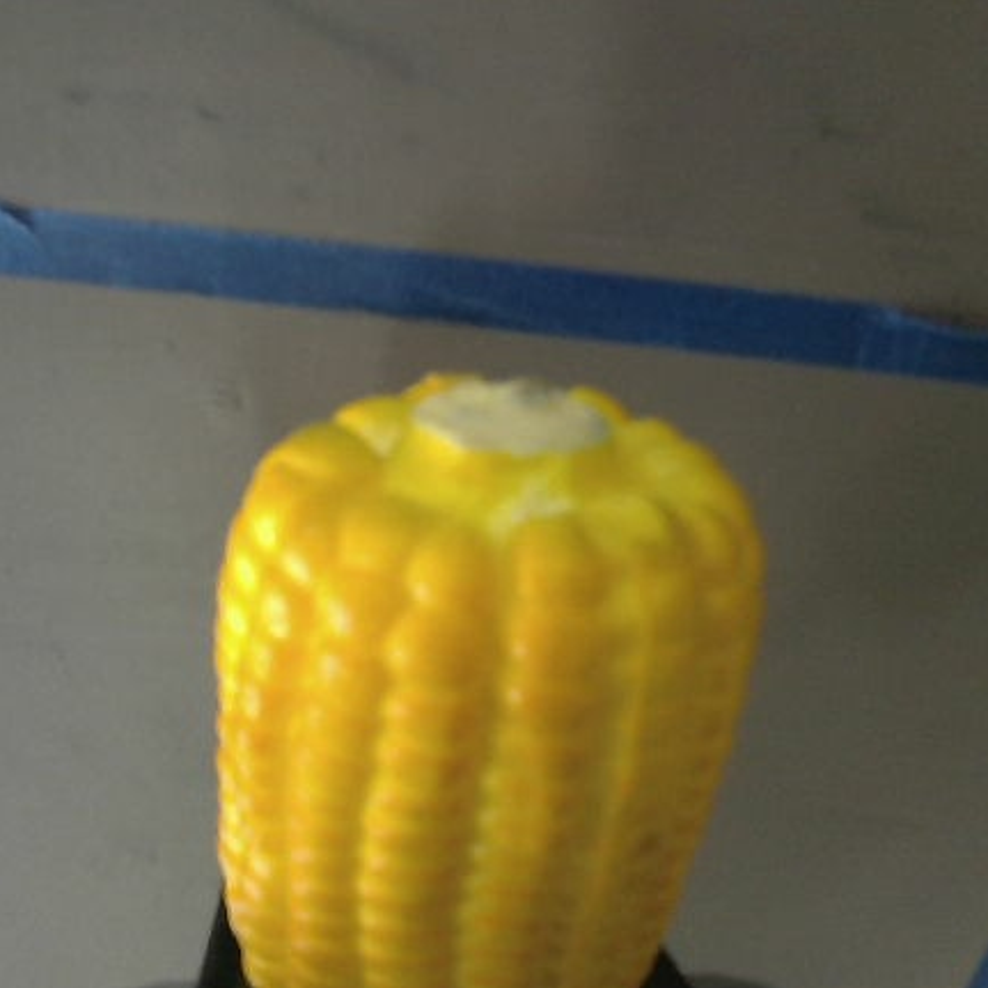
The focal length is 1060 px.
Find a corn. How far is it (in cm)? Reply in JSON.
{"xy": [489, 620], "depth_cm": 8.5}
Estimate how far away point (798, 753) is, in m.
0.186
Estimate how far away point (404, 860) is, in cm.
9.4
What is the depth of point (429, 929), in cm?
9.8
